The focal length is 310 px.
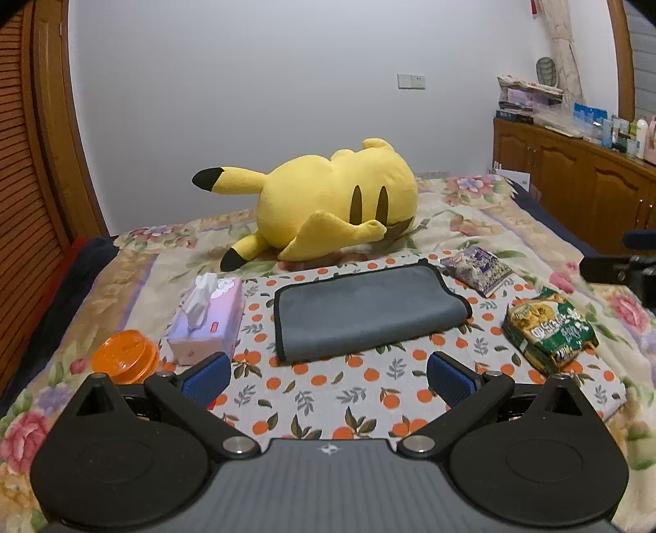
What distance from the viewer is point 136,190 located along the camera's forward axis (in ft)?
4.98

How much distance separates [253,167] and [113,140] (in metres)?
0.91

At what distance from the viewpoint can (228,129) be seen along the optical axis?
1459mm

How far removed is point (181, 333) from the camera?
0.40 m

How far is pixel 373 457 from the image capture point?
56 mm

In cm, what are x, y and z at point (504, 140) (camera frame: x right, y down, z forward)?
(110.5, -92.0, 157.4)

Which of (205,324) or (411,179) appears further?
(411,179)

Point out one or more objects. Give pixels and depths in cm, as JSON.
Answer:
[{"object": "floral bed cover", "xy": [472, 213], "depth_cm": 86.1}, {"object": "orange-print cloth", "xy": [340, 394], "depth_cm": 37.4}]

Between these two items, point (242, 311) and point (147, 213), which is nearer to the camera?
point (242, 311)

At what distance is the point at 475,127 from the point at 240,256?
5.727ft

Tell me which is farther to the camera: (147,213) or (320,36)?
(147,213)

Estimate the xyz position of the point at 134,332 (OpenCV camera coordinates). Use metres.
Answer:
(-0.220, 0.055, 0.287)

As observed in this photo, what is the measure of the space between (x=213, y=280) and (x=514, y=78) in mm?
2104

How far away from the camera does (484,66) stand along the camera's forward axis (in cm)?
139.2

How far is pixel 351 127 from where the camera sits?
1.57 metres

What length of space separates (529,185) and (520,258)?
1.21 metres

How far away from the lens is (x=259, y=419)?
0.35 m

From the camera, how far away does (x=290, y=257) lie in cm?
66.7
